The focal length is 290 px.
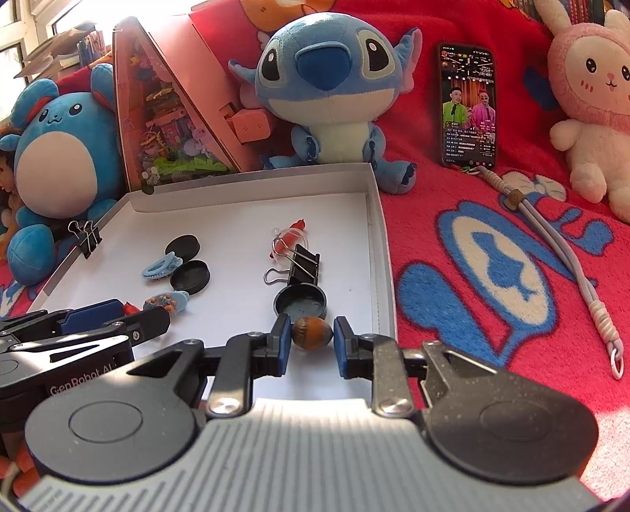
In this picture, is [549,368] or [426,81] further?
[426,81]

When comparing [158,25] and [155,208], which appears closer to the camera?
[158,25]

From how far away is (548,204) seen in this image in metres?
0.229

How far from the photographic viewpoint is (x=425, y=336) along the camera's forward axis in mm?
161

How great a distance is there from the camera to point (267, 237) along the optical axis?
0.249 m

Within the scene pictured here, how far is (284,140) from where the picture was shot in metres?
0.300

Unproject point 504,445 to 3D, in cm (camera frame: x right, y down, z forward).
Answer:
(3.6, 3.6, 3.7)

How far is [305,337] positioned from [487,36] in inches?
15.35

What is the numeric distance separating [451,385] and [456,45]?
0.373m

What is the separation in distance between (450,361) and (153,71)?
0.346 meters

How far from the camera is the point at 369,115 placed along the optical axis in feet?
0.831

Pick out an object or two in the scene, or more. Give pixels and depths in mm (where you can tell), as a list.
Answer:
- pink bunny plush [595,110]
- brown acorn-like nut [311,333]: 156 mm
- phone [469,106]: 286 mm
- black binder clip [303,268]: 205 mm
- cord [559,252]

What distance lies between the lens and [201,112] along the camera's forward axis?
0.825 feet

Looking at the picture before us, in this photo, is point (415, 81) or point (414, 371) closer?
point (414, 371)

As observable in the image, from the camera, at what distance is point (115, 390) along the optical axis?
0.174ft

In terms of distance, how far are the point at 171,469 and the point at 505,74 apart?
44.2cm

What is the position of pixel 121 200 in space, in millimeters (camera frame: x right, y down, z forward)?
(-235, -63, 304)

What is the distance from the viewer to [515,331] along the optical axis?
14.8 centimetres
